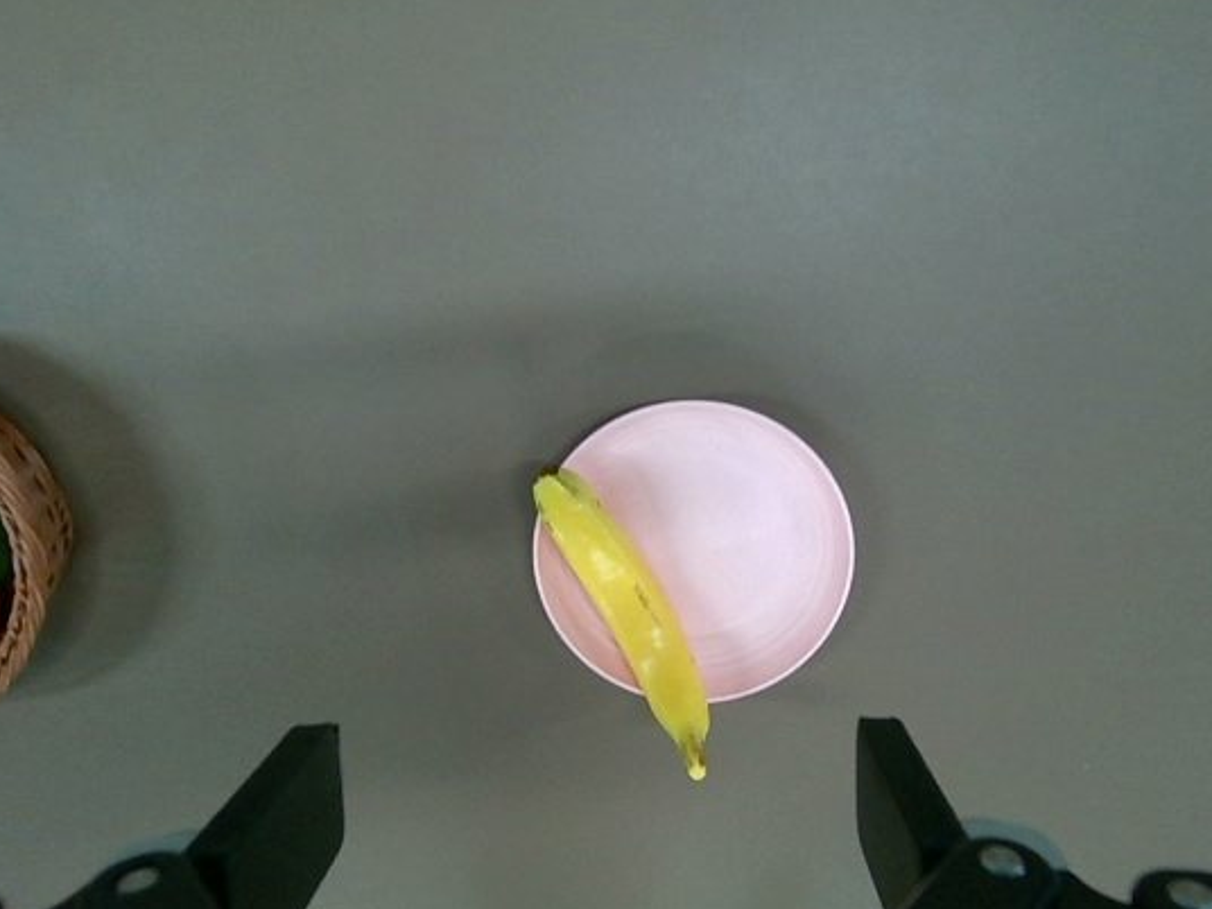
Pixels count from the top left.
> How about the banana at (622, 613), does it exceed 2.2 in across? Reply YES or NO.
NO.
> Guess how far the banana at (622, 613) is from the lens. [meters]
Around 0.525 m.
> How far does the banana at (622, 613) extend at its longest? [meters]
Around 0.179 m.
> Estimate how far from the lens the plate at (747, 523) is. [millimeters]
Around 551 mm.
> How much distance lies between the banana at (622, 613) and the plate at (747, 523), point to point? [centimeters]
Around 9.6 cm.
